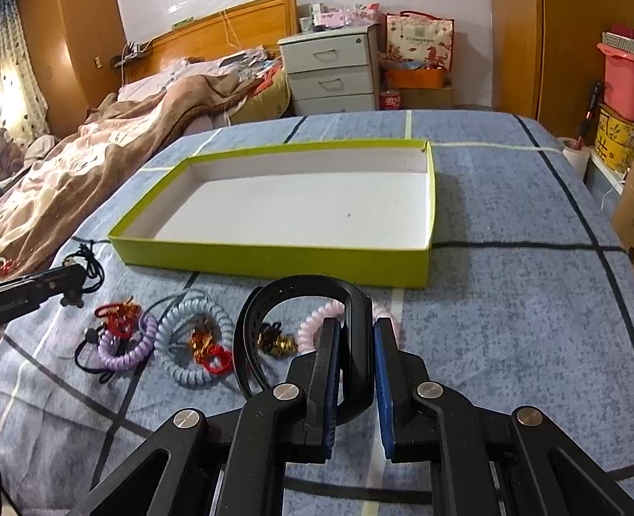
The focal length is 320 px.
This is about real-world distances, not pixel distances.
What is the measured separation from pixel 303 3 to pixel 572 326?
76.90 inches

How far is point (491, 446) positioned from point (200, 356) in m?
0.162

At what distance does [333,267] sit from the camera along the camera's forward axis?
197mm

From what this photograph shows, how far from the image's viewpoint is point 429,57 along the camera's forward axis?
1.313 m

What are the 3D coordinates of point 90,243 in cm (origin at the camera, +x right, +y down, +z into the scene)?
(-28.1, -1.5, 32.6)

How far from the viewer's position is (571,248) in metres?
0.182

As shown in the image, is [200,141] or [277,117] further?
[277,117]

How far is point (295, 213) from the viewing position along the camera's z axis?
27.6 centimetres

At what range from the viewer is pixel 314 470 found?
12.7cm

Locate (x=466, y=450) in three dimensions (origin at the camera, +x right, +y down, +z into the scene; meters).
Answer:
(0.029, 0.039, 0.052)

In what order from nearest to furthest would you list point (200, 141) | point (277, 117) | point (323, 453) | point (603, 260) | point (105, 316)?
point (323, 453), point (603, 260), point (105, 316), point (200, 141), point (277, 117)

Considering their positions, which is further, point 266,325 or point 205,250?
point 205,250

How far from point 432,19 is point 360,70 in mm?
540

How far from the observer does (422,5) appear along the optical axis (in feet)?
4.086

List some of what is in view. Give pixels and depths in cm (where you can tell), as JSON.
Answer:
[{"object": "bed", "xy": [93, 168], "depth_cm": 77.0}, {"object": "loose hair ties", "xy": [188, 341]}, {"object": "open box", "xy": [272, 257], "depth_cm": 20.5}, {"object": "bench", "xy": [514, 315], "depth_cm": 16.2}]

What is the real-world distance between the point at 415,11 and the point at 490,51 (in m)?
0.463

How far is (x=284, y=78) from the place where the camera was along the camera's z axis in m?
1.317

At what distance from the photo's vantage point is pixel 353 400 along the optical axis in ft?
0.339
